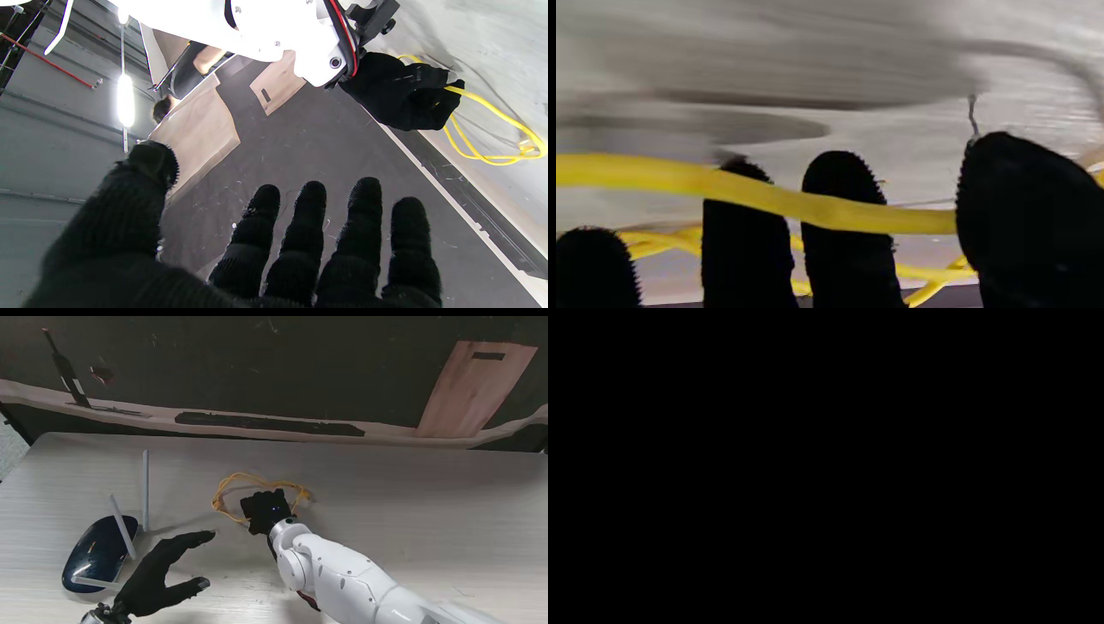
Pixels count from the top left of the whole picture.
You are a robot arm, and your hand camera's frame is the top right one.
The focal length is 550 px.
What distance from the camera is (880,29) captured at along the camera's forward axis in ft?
0.26

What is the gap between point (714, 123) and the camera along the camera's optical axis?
108 mm

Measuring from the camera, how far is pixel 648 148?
0.12 m

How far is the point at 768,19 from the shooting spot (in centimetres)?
7.4

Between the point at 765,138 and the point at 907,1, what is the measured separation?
0.05 metres

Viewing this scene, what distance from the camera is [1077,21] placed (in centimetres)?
8.1

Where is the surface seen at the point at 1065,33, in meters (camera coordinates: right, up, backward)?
(0.038, 0.019, -0.084)

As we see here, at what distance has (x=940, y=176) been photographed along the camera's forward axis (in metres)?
0.18

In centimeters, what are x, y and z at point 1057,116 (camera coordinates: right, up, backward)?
(5.5, 0.9, -12.5)

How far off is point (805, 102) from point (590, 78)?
0.04 meters

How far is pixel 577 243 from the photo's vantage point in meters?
0.11

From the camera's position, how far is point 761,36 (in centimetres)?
7.8

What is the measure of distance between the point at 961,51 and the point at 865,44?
16mm
